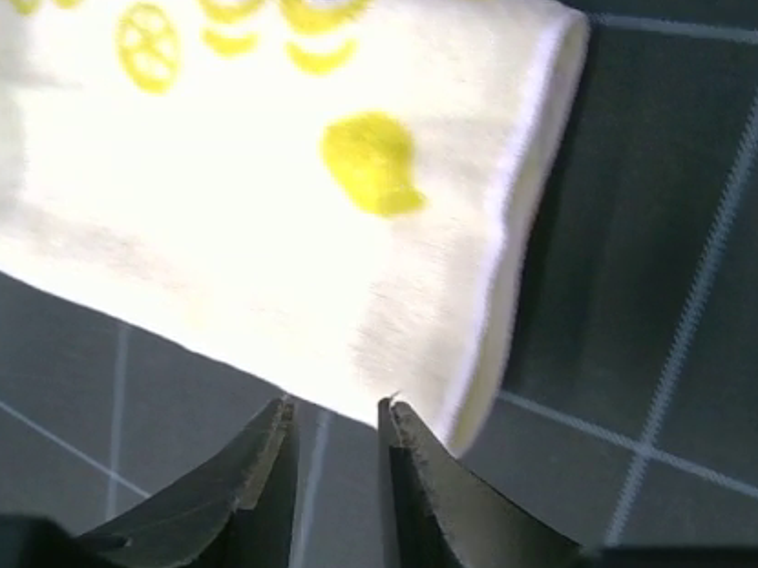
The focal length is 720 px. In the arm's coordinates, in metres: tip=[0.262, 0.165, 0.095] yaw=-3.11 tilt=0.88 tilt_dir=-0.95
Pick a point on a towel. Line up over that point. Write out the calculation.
Towel: at (274, 167)
Going straight down, the gripper lands at: (455, 364)
Error right in the image ≈ -0.066 m
Error up in the image ≈ 0.055 m
Image right, in the arm's axes = (cos(yaw), sin(yaw)) = (cos(-3.11), sin(-3.11)) = (-1.000, -0.032)
Image up, in the arm's axes = (-sin(yaw), cos(yaw)) = (0.032, -1.000)
Move = error right · image right + error up · image up = -0.066 · (-1.000, -0.032) + 0.055 · (0.032, -1.000) = (0.068, -0.053) m
New position = tip + move = (0.262, 0.165) + (0.068, -0.053) = (0.330, 0.112) m
Distance to move = √(0.068² + (-0.053)²) = 0.086 m
Lined up already (within 0.02 m)? 0.086 ≥ 0.02, so no
